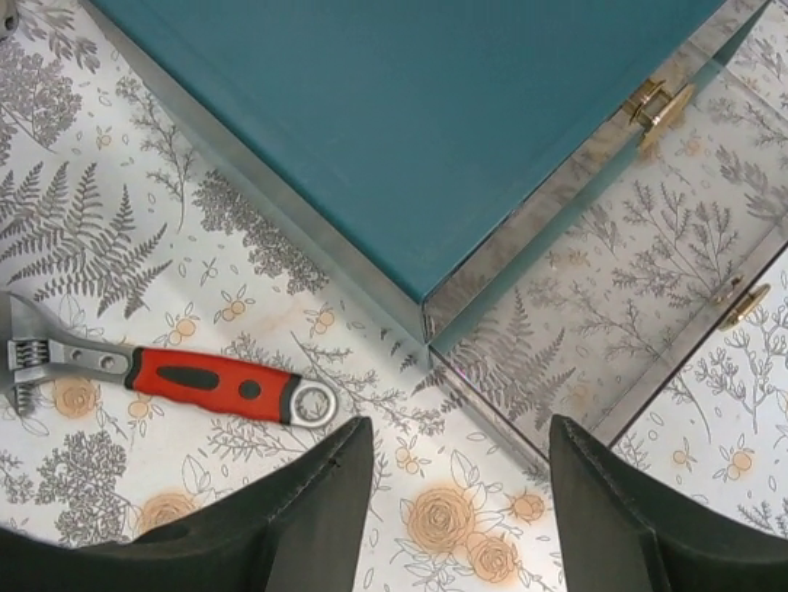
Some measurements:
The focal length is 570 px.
The red handle has a width of 33 millimeters.
Tip to tip, the red handle measures about 101 millimeters.
The estimated distance from the red handle at [218, 384] to the big teal box at [404, 134] is 210 millimeters.
